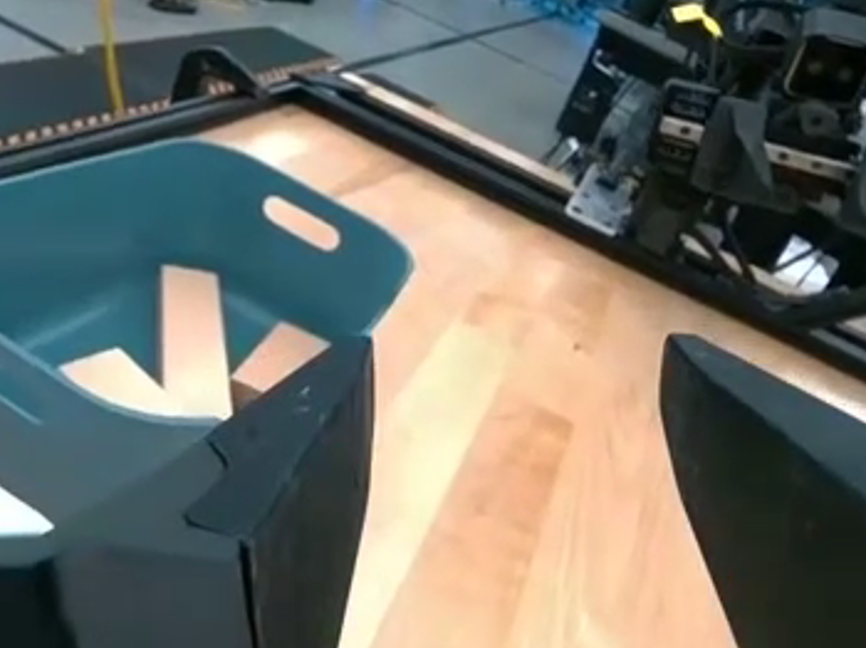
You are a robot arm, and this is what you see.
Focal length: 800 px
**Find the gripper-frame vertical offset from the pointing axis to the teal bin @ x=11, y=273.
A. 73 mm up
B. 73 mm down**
B

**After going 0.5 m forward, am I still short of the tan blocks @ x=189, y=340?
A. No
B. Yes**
A

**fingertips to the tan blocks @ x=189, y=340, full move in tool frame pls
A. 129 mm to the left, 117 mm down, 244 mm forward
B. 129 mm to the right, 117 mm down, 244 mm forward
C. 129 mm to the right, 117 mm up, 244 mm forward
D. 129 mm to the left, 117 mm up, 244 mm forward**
A

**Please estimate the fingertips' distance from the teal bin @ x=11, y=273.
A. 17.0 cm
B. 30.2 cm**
B

